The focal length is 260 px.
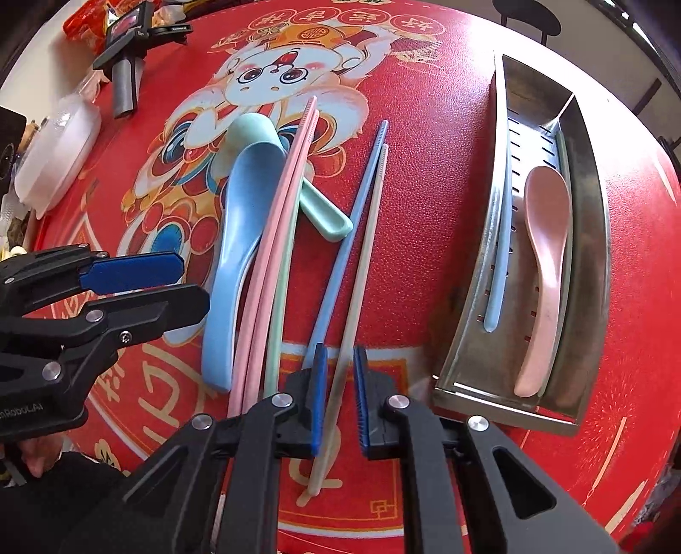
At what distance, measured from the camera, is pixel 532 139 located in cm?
15.3

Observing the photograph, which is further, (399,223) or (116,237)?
(116,237)

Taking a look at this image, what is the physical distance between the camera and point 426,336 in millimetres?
137

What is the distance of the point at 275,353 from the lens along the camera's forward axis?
13.6 cm

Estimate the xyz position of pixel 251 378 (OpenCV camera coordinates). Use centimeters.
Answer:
(-4.7, 5.1, 12.9)

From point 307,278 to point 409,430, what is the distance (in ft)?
0.34

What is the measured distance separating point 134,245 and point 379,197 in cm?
20.0

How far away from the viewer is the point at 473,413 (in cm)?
8.9

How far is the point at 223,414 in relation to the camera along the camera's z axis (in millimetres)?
139

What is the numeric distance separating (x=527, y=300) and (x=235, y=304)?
0.17 meters

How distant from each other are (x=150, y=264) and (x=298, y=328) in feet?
0.29

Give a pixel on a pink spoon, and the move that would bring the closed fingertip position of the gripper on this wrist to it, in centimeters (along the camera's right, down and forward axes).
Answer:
[545,238], offset (12.9, -6.5, -0.4)

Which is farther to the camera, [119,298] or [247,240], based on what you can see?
[247,240]

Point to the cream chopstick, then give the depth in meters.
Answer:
(362, 264), 0.143 meters

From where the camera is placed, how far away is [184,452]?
0.05 meters

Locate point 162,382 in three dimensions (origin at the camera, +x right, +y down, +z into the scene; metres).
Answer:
(-0.126, 0.071, 0.147)

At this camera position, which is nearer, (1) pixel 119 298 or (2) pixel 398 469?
(1) pixel 119 298

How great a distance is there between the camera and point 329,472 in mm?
126

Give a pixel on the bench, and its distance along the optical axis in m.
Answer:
(426, 213), 0.150 m

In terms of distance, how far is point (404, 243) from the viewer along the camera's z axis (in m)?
0.15
